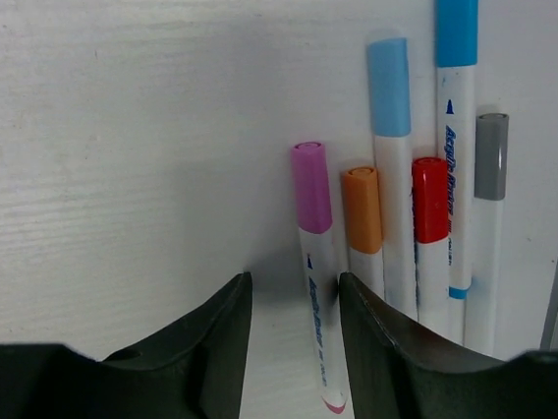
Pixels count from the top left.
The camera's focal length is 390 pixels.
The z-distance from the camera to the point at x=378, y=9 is 121 millimetres.
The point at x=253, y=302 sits 157 millimetres from the camera.
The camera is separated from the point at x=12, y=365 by 34 millimetres.
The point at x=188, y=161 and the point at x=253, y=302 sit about 62 millimetres from each other.
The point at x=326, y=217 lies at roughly 135 millimetres from the camera.
